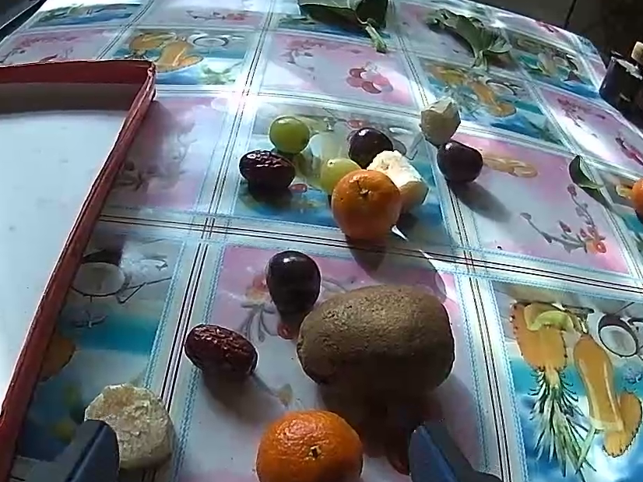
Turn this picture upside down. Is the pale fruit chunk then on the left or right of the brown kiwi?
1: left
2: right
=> 2
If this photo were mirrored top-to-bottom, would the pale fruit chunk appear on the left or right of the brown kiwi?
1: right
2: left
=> 2
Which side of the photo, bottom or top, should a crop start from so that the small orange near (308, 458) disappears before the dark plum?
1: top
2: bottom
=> 2
